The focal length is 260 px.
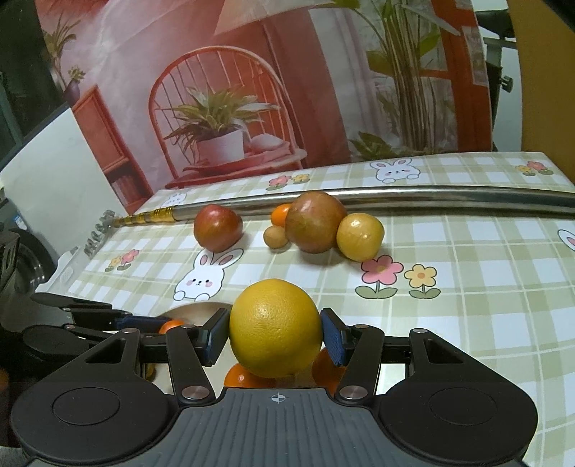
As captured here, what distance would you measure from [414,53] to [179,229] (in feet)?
2.045

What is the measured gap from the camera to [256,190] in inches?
18.82

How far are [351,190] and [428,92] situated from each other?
0.413 metres

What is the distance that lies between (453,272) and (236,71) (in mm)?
626

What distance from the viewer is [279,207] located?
0.335 metres

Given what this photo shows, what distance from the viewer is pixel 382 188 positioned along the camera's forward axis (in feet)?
0.980

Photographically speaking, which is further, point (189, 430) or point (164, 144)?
point (164, 144)

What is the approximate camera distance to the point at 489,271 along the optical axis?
0.192 m

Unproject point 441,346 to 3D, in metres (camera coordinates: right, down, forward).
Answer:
(0.054, 0.031, 0.072)

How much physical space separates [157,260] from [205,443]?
0.400 m

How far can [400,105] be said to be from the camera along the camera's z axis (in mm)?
513

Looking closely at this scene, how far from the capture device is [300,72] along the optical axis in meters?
0.524

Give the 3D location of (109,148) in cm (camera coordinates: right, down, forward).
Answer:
(-58.7, -35.8, 76.4)

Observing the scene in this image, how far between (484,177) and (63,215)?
5.659 ft

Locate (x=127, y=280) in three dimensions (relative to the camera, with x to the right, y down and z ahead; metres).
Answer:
(-0.239, 0.049, 0.386)

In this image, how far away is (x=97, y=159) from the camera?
0.803m

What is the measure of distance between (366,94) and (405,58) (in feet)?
0.451

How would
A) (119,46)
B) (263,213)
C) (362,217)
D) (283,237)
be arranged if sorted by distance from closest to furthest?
(362,217)
(283,237)
(263,213)
(119,46)

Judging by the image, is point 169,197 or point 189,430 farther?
point 169,197

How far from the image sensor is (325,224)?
262 mm

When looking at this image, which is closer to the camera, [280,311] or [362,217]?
[280,311]

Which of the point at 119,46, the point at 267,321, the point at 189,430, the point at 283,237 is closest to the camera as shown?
the point at 189,430

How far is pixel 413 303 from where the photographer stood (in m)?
0.206
